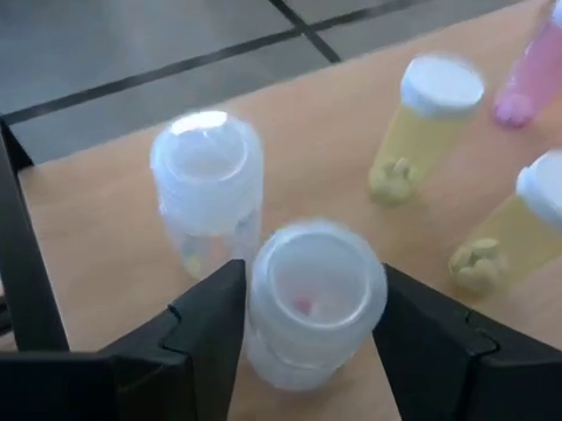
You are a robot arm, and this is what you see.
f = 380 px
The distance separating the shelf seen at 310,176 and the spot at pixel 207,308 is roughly 12 cm.
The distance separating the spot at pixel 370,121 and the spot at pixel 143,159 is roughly 12 cm.
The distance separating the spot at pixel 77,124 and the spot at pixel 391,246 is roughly 154 cm.
